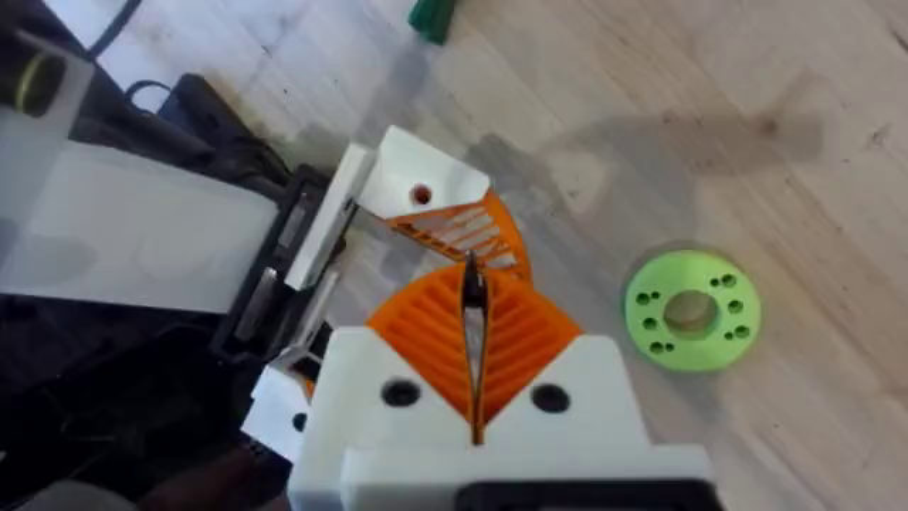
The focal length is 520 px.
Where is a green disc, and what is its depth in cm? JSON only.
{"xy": [698, 345], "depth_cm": 37.0}
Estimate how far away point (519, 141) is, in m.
0.391
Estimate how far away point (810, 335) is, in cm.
36.7
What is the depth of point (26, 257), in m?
0.168
